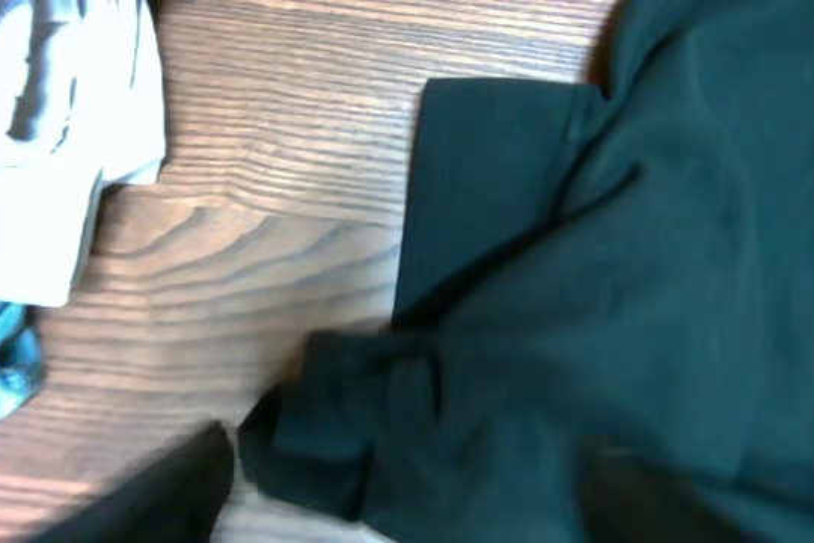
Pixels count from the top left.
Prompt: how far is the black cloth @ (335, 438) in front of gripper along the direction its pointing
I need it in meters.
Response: 0.081 m.

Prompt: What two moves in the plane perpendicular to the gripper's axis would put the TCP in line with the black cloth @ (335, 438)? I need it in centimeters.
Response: Left 2.8 cm and down 7.9 cm.

